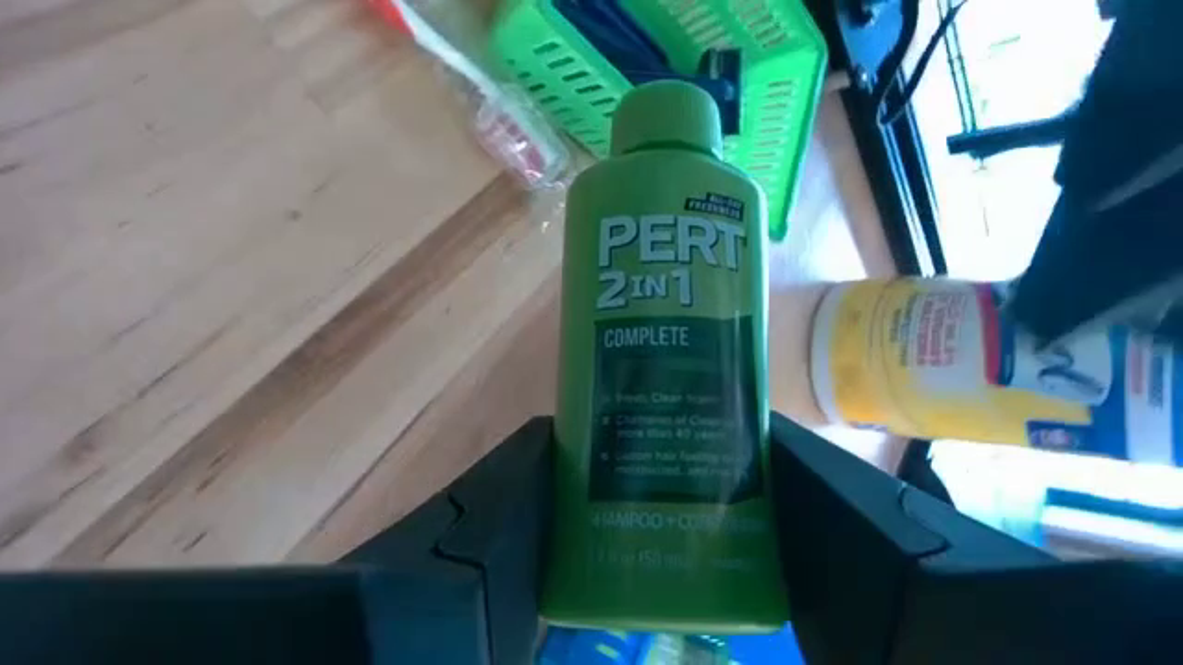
The green bottle at pixel x=662, y=351, length end to end? 88 millimeters
the green bottle at pixel x=662, y=351 how wide 33 millimeters
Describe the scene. A dark gripper holds a small bottle above a wooden surface. Behind it are a bright green plastic basket with dark items in it, a clear and red packaged item, and a yellow and blue container lying at the right. Something blue is partly visible at the bottom, and the upper right is brightly lit.
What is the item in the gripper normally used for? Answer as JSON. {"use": "washing and conditioning hair"}
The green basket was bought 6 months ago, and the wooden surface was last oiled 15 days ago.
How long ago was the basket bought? 6 months ago
Depth to the green bottle at pixel x=662, y=351, please. 88 millimeters
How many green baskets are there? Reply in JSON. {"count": 1}
